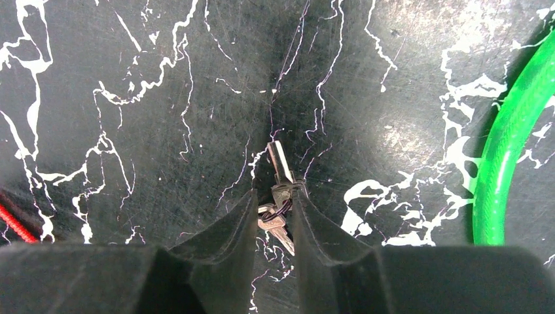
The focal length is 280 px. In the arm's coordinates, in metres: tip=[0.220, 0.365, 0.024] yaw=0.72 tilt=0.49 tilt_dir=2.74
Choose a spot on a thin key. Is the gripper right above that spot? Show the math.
Thin key: pixel (272, 226)
Where the gripper would land: (275, 192)
Offset right in the image ≈ -0.001 m
Offset up in the image ≈ -0.023 m
Image right, in the arm's axes = (cos(yaw), sin(yaw)) = (cos(0.72), sin(0.72)) = (0.752, 0.659)
Image up, in the arm's axes = (-sin(yaw), cos(yaw)) = (-0.659, 0.752)
Move = offset right * image right + offset up * image up = -0.001 * (0.752, 0.659) + (-0.023) * (-0.659, 0.752) = (0.014, -0.018) m
Target = tip + move = (0.220, 0.365) + (0.014, -0.018) = (0.234, 0.347) m
Distance to move = sqrt(0.014^2 + (-0.018)^2) = 0.023 m
Lined up (within 0.02 m)? 0.023 >= 0.02, so no
